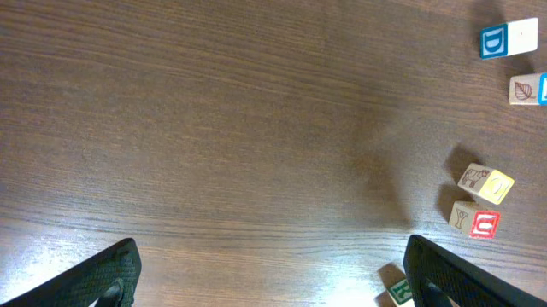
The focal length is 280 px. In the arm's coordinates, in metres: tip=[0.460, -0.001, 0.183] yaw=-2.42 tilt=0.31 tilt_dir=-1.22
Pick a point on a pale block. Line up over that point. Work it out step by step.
Pale block: pixel (526, 84)
Where the gripper would land: (251, 156)
Gap right in the picture ≈ 0.280 m
Gap up in the picture ≈ 0.076 m
Picture right, in the arm's axes = (cos(yaw), sin(yaw)) = (cos(-2.42), sin(-2.42)) = (-0.751, -0.661)
Picture up, in the arm's axes = (-sin(yaw), cos(yaw)) = (0.661, -0.751)
Move = gap right * picture right + gap up * picture up = 0.280 * (-0.751, -0.661) + 0.076 * (0.661, -0.751) = (-0.160, -0.242) m
New position = tip + move = (0.460, -0.001) + (-0.160, -0.242) = (0.300, -0.243) m
Distance to move = sqrt((-0.160)^2 + (-0.242)^2) = 0.290 m
Lined up before moving (within 0.02 m)? 0.290 >= 0.02, so no
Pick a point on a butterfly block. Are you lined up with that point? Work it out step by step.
Butterfly block: pixel (475, 220)
Where the gripper would land: (251, 156)
Gap right in the picture ≈ 0.237 m
Gap up in the picture ≈ -0.066 m
Picture right, in the arm's axes = (cos(yaw), sin(yaw)) = (cos(-2.42), sin(-2.42)) = (-0.751, -0.661)
Picture up, in the arm's axes = (-sin(yaw), cos(yaw)) = (0.661, -0.751)
Move = gap right * picture right + gap up * picture up = 0.237 * (-0.751, -0.661) + (-0.066) * (0.661, -0.751) = (-0.222, -0.107) m
New position = tip + move = (0.460, -0.001) + (-0.222, -0.107) = (0.238, -0.108) m
Distance to move = sqrt((-0.222)^2 + (-0.107)^2) = 0.246 m
Lined up (within 0.02 m)? 0.246 >= 0.02, so no
